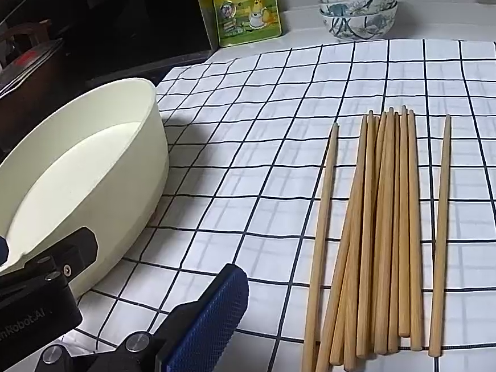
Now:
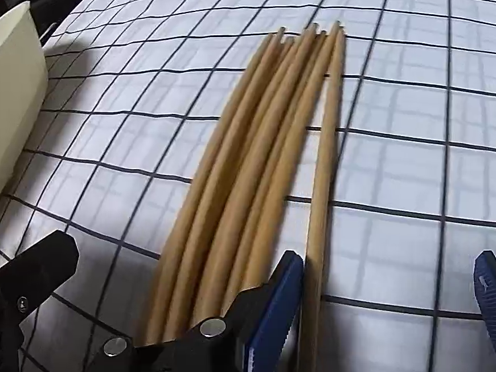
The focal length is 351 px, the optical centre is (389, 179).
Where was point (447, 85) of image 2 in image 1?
[477, 137]
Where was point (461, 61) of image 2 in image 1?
[482, 122]
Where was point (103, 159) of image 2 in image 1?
[262, 193]
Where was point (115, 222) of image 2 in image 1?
[290, 227]
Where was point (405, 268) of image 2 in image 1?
[479, 223]
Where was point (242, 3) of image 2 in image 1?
[326, 93]
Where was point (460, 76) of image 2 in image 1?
[484, 131]
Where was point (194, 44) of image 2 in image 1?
[303, 122]
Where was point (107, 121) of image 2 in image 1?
[251, 171]
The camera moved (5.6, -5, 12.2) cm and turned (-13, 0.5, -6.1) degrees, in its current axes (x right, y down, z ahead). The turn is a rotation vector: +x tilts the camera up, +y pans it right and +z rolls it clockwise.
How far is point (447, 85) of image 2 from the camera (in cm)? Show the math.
Match in image 1: (477, 137)
Lens distortion: small
With the camera's turn undone = (477, 137) rotated by (13, -0.5, 6.1) degrees = (487, 63)
Parallax in x = 487 - 447 = 40 px
Pixels from centre = 487 - 389 = 98 px
Depth = (focal length × move right - pixels from centre × move ahead) / parallax = (351 × 5.6 - 98 × 12.2) / 40 = (1965.6 - 1195.6) / 40 = 770 / 40 = 19.2 cm
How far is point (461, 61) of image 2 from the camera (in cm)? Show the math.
Match in image 1: (482, 122)
Lens distortion: too large to triangulate
Depth ≈ 19.5 cm
